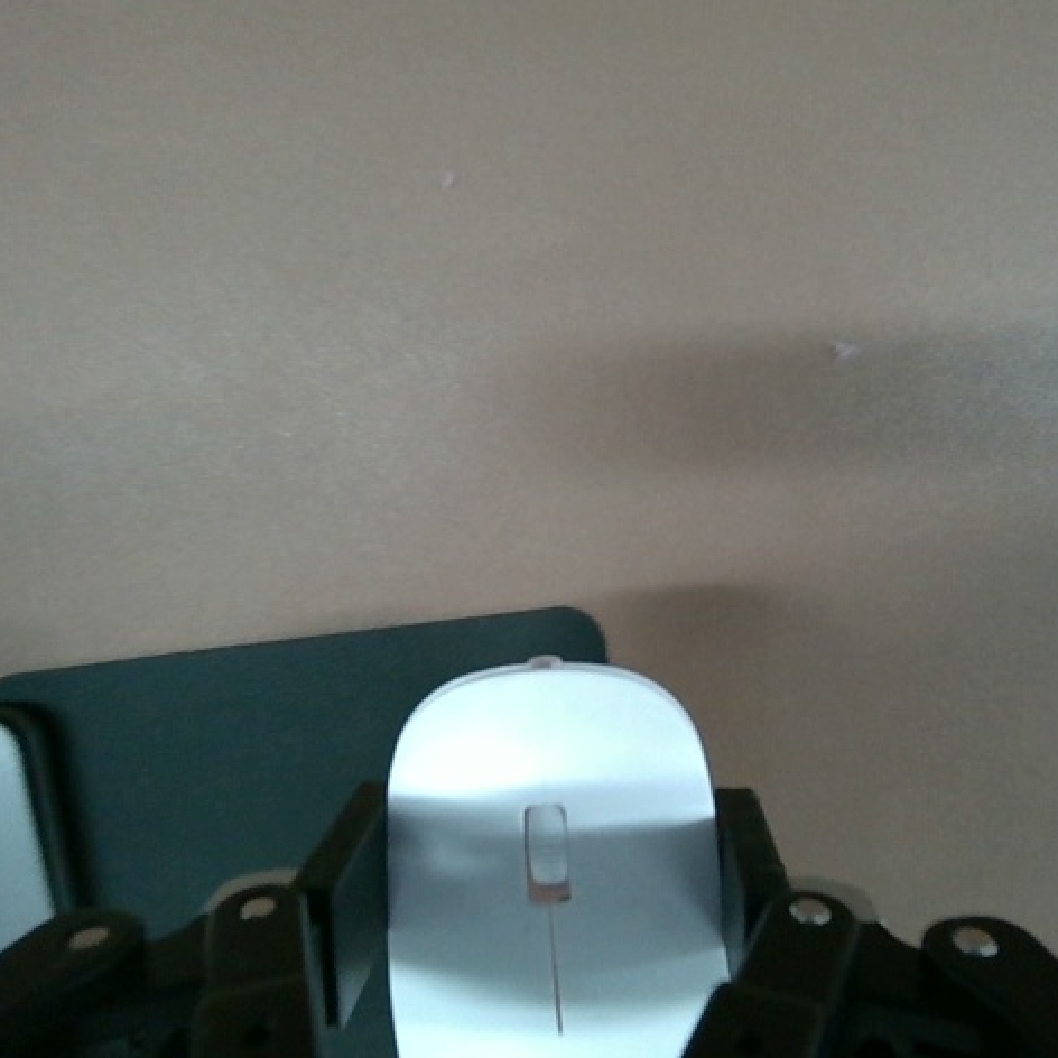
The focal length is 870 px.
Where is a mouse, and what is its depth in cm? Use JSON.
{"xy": [554, 879], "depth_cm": 13.5}
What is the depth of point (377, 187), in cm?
20.6
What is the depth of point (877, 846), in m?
0.231
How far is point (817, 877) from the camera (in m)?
0.230
